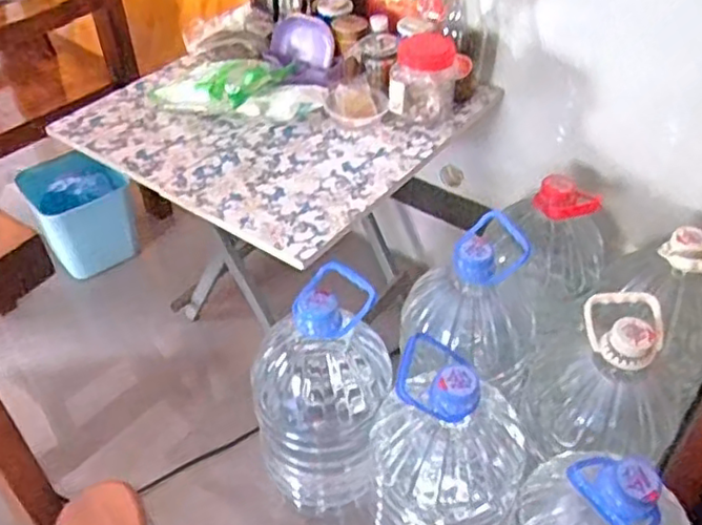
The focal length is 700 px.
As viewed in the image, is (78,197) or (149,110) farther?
(78,197)

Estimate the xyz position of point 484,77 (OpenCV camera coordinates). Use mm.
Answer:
(246, -341, 1288)

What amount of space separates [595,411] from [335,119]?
2.035 ft

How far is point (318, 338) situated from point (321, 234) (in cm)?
15.2

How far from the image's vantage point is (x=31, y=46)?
1.652m

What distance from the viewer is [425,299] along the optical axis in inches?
45.61

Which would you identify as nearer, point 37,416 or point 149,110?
point 149,110

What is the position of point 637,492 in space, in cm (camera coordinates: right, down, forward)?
(33.6, 27.1, 82.2)

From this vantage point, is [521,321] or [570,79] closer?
[521,321]

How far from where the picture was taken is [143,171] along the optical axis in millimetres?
1122

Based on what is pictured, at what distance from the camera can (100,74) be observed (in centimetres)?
166.7

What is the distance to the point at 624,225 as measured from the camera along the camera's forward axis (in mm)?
1275

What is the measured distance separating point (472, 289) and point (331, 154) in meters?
0.316

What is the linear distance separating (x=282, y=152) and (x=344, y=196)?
160 mm

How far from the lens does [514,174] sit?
136.6 centimetres

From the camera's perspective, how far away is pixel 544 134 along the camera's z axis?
4.444 ft

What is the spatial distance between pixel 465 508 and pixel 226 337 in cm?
88.3

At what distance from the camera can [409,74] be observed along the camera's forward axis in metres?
1.155

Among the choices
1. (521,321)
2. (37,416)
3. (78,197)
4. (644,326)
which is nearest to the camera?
(644,326)

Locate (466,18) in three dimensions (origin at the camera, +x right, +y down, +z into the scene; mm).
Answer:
(194, -413, 1184)

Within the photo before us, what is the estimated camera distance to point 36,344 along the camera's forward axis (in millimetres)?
1781

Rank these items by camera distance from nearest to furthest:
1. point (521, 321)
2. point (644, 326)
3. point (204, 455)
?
1. point (644, 326)
2. point (521, 321)
3. point (204, 455)

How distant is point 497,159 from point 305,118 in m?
0.405
